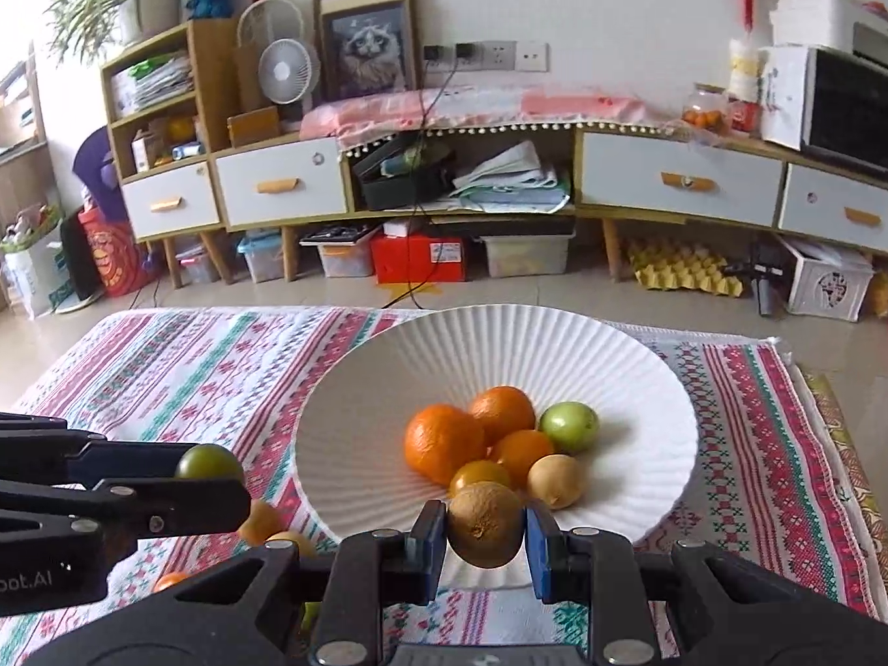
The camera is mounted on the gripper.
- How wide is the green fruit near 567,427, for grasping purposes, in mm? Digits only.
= 27
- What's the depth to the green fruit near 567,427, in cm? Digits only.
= 24.9
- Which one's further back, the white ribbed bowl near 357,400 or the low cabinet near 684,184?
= low cabinet
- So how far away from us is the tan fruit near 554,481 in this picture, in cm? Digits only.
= 21.7
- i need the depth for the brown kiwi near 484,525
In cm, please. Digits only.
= 13.2
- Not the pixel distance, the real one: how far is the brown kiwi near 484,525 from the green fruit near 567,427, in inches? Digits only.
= 5.0
